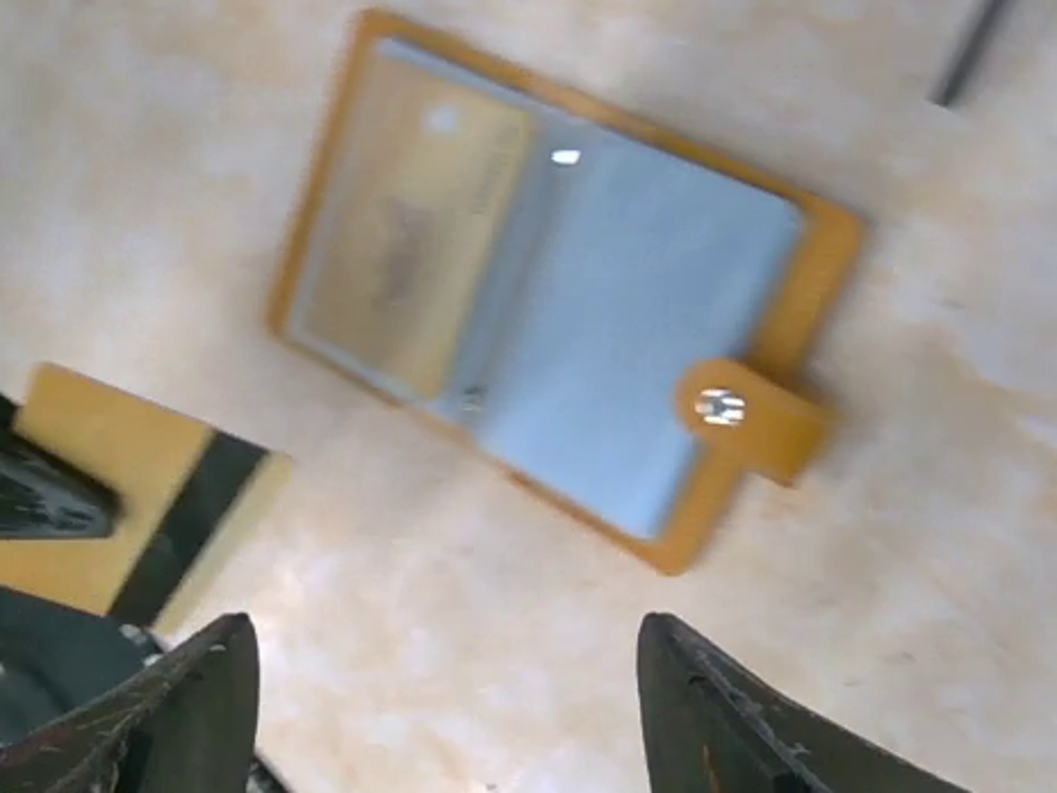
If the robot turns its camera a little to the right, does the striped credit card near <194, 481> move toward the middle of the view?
no

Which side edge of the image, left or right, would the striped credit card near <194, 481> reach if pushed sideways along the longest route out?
right

